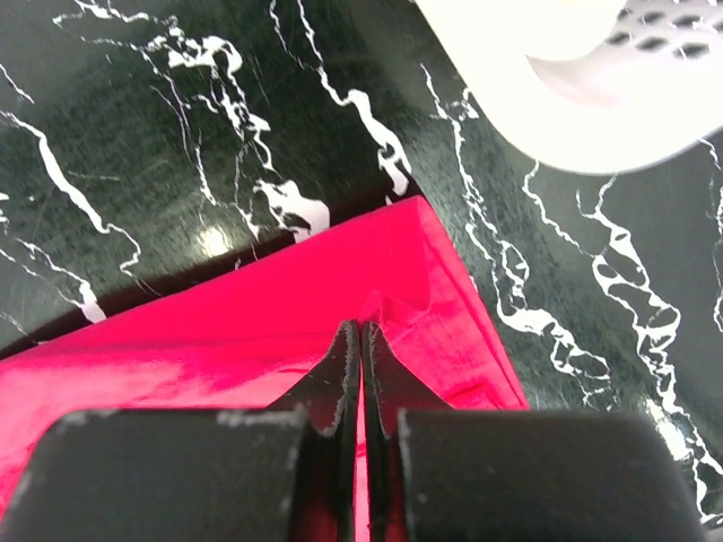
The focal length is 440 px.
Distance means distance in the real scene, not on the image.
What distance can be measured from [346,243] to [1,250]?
6.91 inches

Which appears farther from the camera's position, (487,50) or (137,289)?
(137,289)

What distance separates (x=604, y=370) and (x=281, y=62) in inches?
9.70

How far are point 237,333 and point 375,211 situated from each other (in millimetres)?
97

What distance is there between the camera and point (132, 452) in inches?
1.27

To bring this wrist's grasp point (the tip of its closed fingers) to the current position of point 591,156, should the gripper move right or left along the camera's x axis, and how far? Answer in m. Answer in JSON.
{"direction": "right", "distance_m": 0.057}

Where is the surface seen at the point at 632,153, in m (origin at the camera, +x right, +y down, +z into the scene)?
(0.065, -0.030, 0.107)

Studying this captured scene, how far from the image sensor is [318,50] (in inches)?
7.54

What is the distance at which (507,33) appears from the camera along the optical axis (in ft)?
0.319

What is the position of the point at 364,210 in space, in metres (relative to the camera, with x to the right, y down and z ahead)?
(-0.001, -0.032, 0.221)

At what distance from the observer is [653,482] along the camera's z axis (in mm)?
31

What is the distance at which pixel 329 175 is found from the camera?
21.3 cm

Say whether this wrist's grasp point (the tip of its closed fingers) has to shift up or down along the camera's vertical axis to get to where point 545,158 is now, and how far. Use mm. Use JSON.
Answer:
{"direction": "up", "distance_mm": 48}

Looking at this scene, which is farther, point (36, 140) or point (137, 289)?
point (137, 289)

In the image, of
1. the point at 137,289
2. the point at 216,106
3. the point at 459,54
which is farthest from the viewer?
the point at 137,289

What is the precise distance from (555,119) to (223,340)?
0.192m

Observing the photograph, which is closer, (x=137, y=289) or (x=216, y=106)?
(x=216, y=106)

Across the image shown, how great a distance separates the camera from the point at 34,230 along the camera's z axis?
219mm

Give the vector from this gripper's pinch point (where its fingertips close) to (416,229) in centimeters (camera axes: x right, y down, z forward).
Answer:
(2.6, -4.2, 6.9)

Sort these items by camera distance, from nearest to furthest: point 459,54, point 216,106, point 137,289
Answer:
1. point 459,54
2. point 216,106
3. point 137,289

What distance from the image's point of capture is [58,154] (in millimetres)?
205

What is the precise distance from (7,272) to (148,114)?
0.382ft

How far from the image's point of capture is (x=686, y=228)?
0.230 metres

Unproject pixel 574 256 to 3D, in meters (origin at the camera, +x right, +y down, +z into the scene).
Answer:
(0.111, -0.010, 0.234)

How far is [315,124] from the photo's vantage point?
0.668ft

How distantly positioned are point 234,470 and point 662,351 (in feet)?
0.975

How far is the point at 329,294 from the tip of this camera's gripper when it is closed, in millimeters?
80
